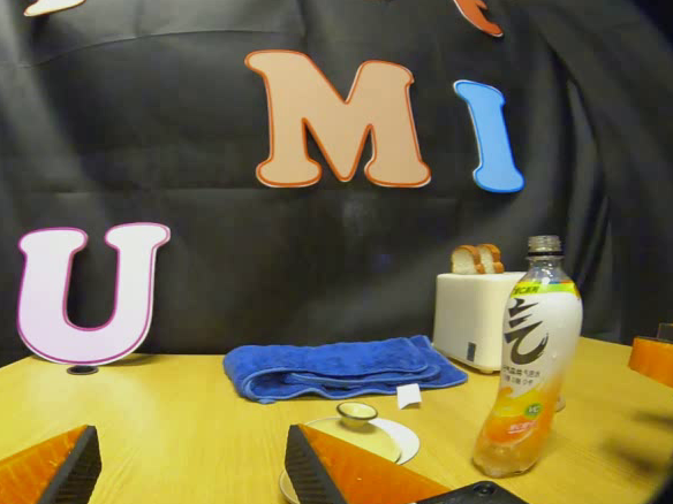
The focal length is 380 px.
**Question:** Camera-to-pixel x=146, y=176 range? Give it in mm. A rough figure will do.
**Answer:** 657

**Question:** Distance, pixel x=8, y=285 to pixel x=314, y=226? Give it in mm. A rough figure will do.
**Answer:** 654

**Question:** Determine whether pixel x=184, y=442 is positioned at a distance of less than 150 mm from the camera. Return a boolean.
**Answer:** False

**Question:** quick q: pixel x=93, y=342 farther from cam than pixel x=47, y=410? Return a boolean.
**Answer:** True

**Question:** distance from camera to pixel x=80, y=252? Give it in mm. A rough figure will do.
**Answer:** 626

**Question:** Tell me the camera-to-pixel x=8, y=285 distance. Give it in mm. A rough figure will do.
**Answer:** 521

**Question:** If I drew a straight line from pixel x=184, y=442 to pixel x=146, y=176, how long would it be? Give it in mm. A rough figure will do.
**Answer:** 584

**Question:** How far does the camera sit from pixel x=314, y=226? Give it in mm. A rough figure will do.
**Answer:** 738

